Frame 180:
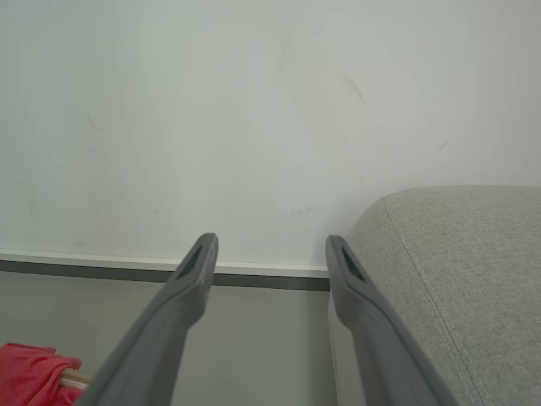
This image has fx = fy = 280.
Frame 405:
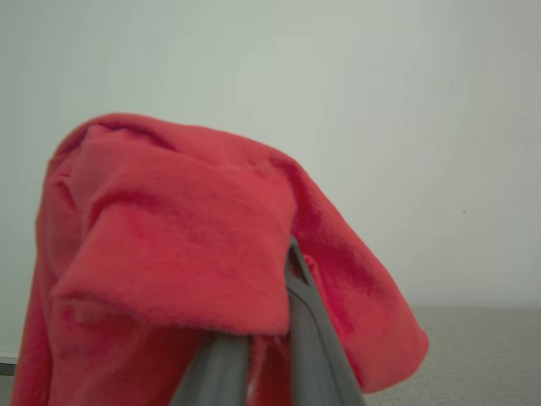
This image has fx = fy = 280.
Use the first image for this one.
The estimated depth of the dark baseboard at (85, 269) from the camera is 654 millimetres.
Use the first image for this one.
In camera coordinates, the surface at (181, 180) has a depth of 521 millimetres.
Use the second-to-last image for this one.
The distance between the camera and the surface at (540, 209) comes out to 259 millimetres.
